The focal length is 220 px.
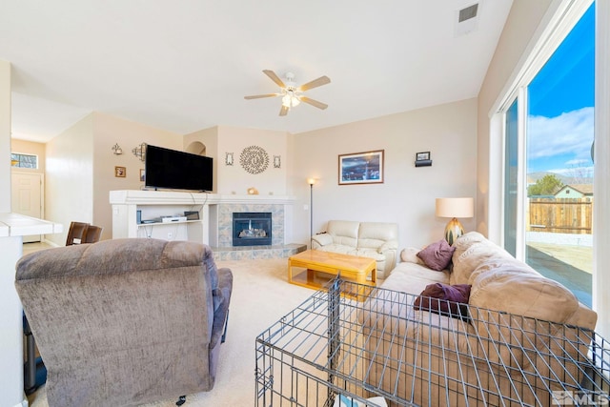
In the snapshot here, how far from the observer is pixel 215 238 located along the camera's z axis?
4535mm

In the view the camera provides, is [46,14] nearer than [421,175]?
Yes

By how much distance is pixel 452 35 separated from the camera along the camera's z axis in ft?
6.83

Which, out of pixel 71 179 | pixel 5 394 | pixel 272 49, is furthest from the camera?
pixel 71 179

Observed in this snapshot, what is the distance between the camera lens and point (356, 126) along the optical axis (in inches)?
170

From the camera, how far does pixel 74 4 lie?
1809 mm

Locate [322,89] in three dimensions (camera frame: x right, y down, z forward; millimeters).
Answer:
(248, -1610, 3094)

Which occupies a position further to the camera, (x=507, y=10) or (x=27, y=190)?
(x=27, y=190)

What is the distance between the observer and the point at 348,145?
14.5ft

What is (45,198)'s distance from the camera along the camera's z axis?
5.78m

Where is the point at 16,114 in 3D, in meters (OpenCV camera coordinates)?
(-5.25, -1.61, 4.00)

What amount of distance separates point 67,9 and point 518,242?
4424 mm

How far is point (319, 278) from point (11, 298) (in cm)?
281

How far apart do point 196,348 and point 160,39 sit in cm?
272

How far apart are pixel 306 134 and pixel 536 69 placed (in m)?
3.74

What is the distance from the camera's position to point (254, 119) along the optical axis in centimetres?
427

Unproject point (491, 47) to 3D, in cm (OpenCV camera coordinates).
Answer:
(189, -159, 223)

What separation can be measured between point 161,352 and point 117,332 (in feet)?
0.76

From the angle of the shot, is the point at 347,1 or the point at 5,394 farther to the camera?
the point at 347,1

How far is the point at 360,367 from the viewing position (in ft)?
5.05

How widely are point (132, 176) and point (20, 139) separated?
13.2 feet

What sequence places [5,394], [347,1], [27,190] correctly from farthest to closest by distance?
[27,190] > [347,1] > [5,394]

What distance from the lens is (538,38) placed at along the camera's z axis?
4.46ft
